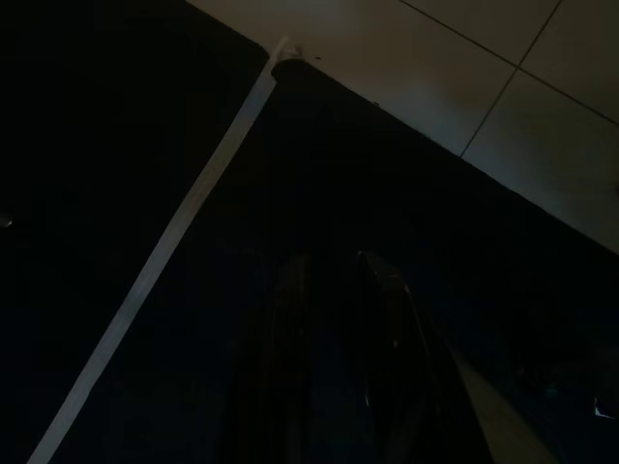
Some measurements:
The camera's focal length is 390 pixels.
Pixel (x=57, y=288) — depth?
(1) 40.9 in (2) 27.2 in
2
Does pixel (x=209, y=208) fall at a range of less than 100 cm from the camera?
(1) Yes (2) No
1
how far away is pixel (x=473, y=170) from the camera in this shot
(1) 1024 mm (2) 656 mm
2
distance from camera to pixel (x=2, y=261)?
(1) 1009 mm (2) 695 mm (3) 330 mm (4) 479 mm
2
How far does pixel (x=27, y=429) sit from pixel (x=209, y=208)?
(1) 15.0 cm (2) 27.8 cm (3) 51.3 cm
3
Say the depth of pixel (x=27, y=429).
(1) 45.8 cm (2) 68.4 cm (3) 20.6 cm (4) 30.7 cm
2
